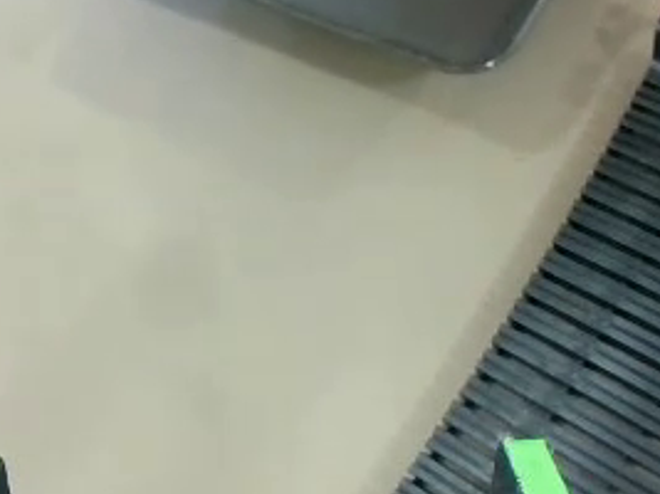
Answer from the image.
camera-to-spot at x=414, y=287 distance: 508mm.
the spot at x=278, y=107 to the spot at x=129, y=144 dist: 114mm.
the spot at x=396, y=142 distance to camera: 548mm.
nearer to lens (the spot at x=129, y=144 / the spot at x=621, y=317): The spot at x=621, y=317.
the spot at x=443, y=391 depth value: 480mm.
